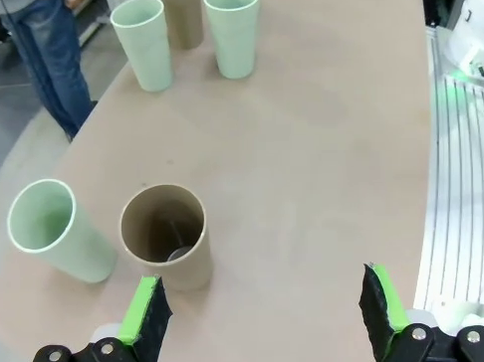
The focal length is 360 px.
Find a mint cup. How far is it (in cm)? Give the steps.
Location: (236, 39)
Edge pixels: (211, 31), (256, 31)
Size in the image = 256 - 211 = 45 px
Actual size ≈ 7.5 cm
Depth = focal length × actual size / size in the image = 360 × 7.5 / 45 = 60.0 cm
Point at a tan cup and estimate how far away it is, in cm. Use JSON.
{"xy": [162, 221], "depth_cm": 41.0}
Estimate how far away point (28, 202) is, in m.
0.37
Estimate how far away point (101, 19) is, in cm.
234.4
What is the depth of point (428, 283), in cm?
56.2
